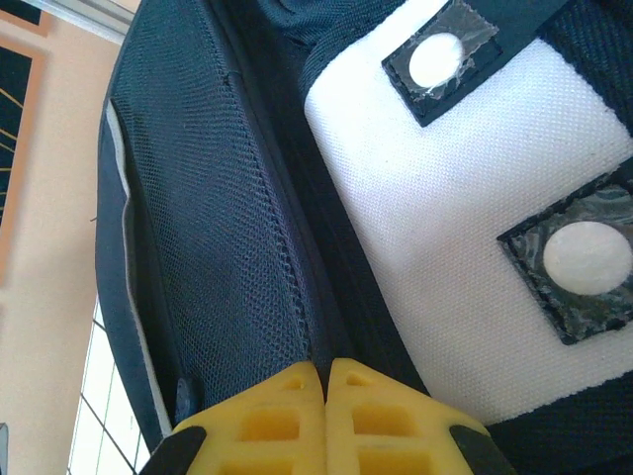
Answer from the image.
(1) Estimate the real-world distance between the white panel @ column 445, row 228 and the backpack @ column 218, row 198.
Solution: 8.1 centimetres
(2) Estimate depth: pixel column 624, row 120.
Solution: 7.7 centimetres
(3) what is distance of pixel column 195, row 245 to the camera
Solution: 15.6 centimetres
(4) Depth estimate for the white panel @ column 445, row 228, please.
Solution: 9.9 centimetres
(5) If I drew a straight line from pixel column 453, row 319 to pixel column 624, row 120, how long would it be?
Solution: 5.5 centimetres
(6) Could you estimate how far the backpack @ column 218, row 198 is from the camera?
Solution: 14.2 centimetres
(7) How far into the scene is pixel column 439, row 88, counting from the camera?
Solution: 10.2 centimetres
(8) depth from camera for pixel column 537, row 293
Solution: 8.5 centimetres
